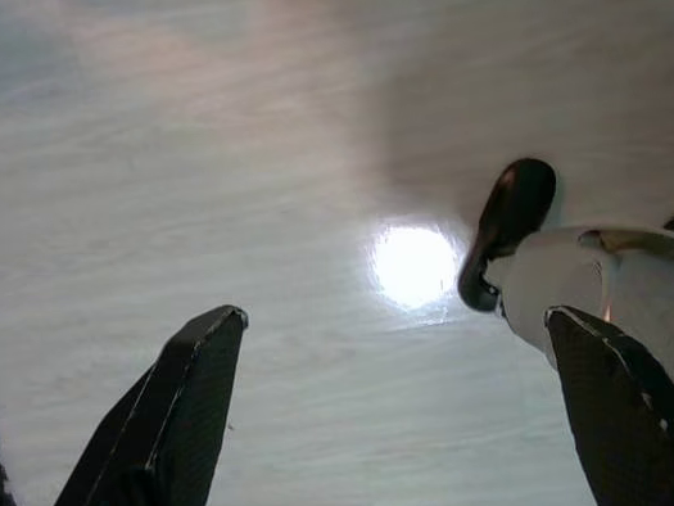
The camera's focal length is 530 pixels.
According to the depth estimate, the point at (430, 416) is 650 mm from the camera.
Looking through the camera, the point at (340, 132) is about 603 mm away.
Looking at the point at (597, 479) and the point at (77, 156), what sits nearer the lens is the point at (597, 479).
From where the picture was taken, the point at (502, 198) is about 580 mm away.
